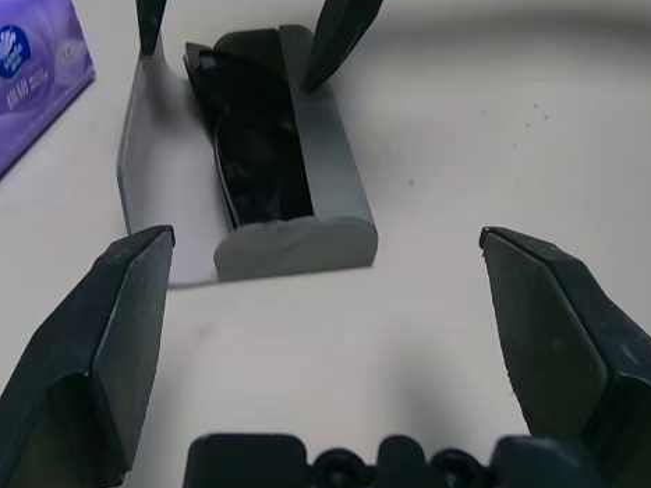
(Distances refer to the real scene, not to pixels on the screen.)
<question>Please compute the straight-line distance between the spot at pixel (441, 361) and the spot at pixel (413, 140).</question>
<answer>0.118 meters</answer>
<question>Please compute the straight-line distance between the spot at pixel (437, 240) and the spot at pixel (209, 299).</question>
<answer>0.087 meters</answer>
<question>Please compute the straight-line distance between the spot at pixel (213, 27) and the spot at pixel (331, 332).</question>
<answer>0.253 meters</answer>
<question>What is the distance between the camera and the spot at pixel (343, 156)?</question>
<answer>0.209 meters</answer>
